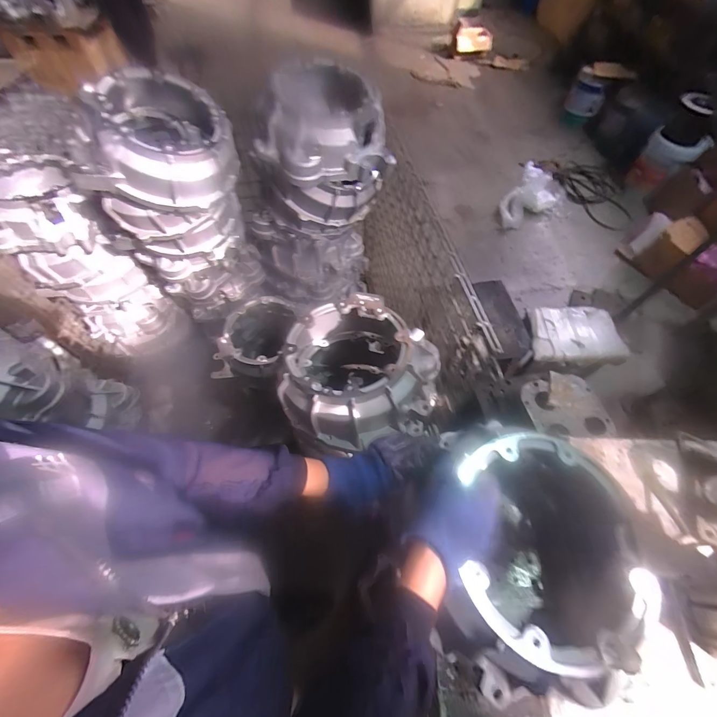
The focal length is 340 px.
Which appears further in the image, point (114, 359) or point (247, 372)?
point (114, 359)

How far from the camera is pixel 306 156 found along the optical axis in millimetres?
798

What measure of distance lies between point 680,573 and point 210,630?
2.201 feet

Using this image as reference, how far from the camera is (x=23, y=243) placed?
3.123 ft

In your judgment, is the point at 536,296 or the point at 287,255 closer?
the point at 287,255

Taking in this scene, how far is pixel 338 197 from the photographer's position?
0.881 meters

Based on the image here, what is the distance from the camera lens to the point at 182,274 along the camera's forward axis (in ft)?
3.437

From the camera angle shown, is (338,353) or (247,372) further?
(247,372)

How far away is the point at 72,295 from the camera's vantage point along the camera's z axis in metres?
1.147

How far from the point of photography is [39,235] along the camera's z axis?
36.83 inches

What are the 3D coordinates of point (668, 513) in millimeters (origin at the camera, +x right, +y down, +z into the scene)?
(509, 255, 555)

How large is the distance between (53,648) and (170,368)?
1405 mm

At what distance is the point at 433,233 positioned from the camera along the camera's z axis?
0.682m

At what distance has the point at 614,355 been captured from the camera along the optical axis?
1.220 meters

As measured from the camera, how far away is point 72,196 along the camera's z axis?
94.5 centimetres

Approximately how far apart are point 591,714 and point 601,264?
205.6cm

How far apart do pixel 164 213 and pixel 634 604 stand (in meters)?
1.115

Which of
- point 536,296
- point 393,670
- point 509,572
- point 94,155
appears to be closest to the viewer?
point 393,670

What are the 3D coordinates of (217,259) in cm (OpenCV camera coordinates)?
(-44.2, -31.0, 106.2)

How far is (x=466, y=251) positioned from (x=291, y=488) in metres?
1.697

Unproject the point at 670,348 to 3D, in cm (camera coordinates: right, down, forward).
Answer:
(154.5, -4.9, 167.5)

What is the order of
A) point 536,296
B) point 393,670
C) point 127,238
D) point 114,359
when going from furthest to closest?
point 536,296 → point 114,359 → point 127,238 → point 393,670

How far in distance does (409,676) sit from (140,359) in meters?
1.488
